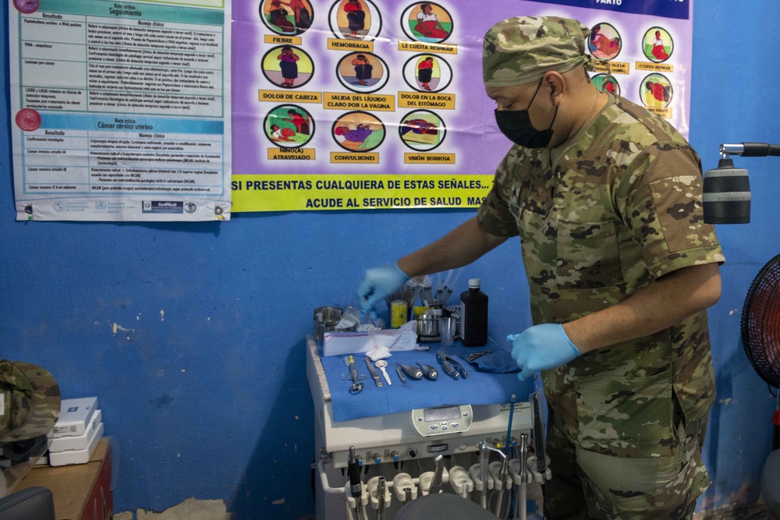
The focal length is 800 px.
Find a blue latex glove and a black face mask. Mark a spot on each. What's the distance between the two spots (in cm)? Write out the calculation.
Blue latex glove: at (541, 348), depth ≈ 173.7 cm
Black face mask: at (524, 126), depth ≈ 178.6 cm
Difference across the image ≈ 49.3 cm
Depth difference = 178.6 - 173.7 = 4.9 cm
Total distance = √(difference across the image² + depth difference²) = √(49.3² + 4.9²) = 49.5 cm
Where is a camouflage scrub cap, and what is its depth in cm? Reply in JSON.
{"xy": [533, 49], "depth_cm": 170.7}
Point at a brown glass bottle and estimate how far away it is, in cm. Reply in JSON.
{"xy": [473, 316], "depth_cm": 219.0}
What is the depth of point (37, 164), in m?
2.080
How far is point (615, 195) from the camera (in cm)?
168.7
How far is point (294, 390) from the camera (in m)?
2.374
